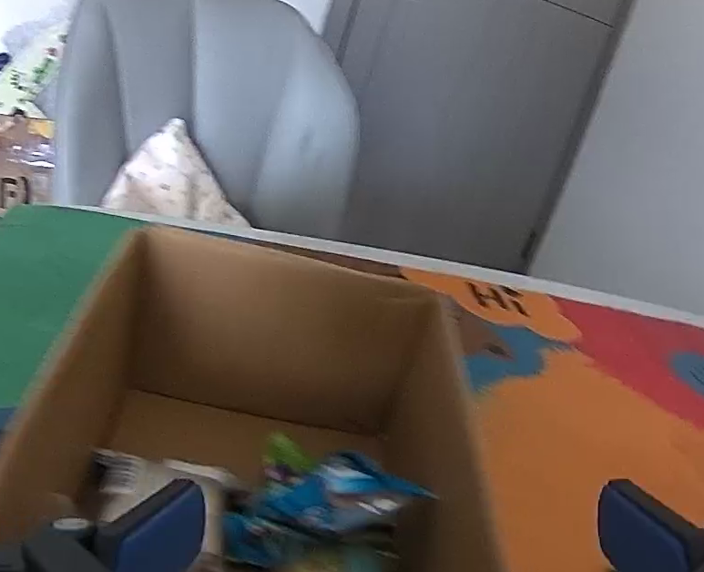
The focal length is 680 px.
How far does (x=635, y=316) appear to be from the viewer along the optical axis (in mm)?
658

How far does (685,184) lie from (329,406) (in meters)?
1.45

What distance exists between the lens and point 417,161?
2080 millimetres

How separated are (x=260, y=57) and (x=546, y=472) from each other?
759 millimetres

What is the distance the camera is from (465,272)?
0.64m

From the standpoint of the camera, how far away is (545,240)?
2.21 meters

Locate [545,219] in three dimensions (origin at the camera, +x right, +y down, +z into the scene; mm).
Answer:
(648, -227, 2216)

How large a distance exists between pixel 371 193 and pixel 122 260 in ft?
6.07

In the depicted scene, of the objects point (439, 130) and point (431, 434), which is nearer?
point (431, 434)

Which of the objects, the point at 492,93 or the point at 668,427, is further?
the point at 492,93

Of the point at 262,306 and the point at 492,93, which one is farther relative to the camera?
the point at 492,93

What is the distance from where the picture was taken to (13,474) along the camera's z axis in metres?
0.18

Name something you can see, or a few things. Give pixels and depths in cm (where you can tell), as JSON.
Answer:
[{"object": "pale wrapped snack", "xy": [140, 476]}, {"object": "blue snack packet", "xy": [336, 508], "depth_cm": 25.2}, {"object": "colourful table mat", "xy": [596, 422], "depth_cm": 46.3}, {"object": "open cardboard box", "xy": [468, 431], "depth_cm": 25.0}]

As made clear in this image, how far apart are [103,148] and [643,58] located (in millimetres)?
1597

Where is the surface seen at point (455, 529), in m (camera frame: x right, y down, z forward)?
(0.037, 0.088, 0.234)

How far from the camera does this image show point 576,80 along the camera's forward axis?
1995 mm

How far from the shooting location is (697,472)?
43.5cm

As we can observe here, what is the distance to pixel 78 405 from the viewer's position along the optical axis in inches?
9.83
